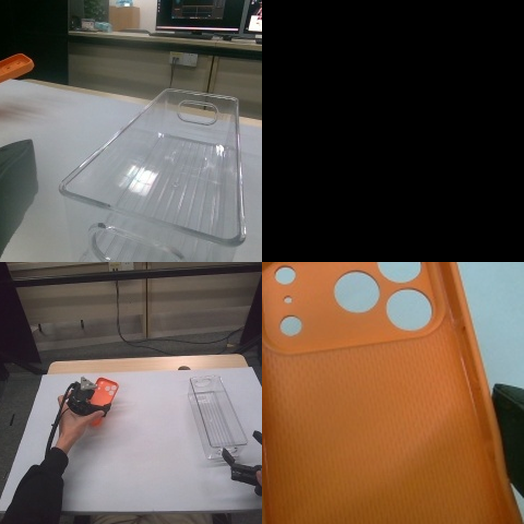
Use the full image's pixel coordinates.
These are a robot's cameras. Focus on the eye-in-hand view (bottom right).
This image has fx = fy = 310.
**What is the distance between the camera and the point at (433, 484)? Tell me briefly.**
I'd say 3.6 in.

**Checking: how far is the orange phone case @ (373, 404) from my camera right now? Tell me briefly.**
It's roughly 3.6 in from the lens.

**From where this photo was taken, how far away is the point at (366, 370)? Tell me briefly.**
It's about 3.7 in away.

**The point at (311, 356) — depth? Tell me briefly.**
The camera is 3.6 in from the point at (311, 356).

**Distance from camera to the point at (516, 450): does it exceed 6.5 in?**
no

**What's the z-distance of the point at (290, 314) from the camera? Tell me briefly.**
Around 3.7 in.

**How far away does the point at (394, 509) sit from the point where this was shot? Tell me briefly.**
Estimated at 3.4 in.

